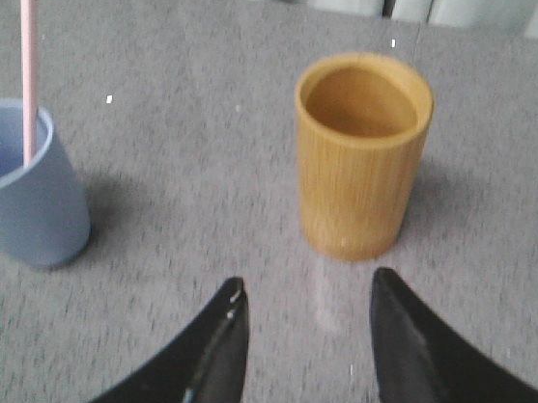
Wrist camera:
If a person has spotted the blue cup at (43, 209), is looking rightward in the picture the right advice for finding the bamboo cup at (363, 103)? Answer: yes
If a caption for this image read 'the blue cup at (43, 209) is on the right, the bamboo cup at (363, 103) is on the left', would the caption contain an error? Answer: yes
